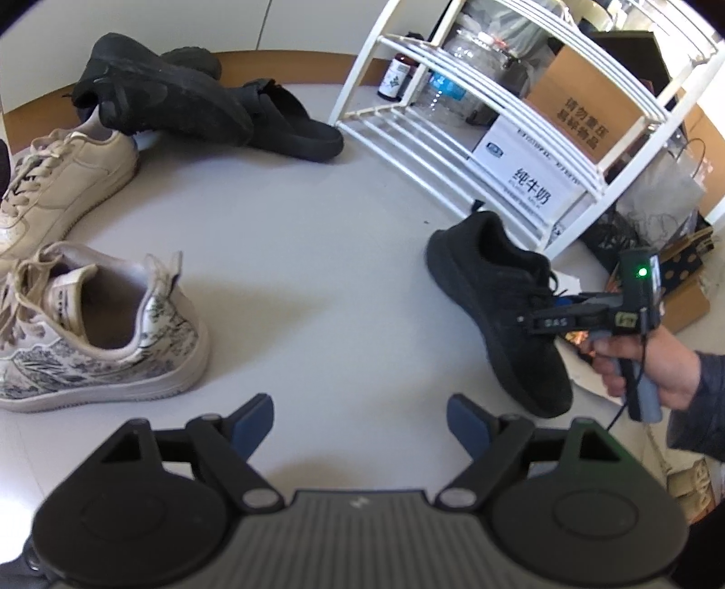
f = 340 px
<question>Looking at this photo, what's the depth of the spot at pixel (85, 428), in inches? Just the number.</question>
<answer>8.3</answer>
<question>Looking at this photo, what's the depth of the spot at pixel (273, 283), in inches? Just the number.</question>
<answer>13.8</answer>
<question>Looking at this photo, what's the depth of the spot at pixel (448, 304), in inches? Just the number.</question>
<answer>16.9</answer>
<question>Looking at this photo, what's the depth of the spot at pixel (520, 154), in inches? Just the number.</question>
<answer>22.4</answer>
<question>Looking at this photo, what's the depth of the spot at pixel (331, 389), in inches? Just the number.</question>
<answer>12.5</answer>
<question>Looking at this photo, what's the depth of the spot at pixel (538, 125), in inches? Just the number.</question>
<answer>17.3</answer>
